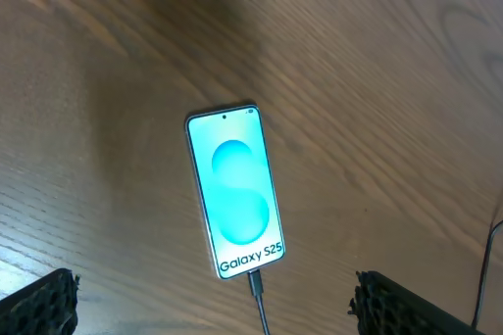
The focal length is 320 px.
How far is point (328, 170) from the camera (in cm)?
32.8
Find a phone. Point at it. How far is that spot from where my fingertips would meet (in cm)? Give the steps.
Where the fingertips would meet: at (212, 289), depth ~ 9.5 cm
Phone: at (225, 130), depth ~ 27.2 cm
Forward = object depth - fingertip depth = 27.2 - 9.5 = 17.7 cm
Right of the fingertips ~ 0.9 cm
Down from the fingertips ~ -7.3 cm
Total distance = sqrt(forward**2 + right**2 + down**2) = sqrt(17.7**2 + 0.9**2 + (-7.3)**2) = 19.2 cm
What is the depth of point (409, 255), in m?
0.382
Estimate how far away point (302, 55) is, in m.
0.309
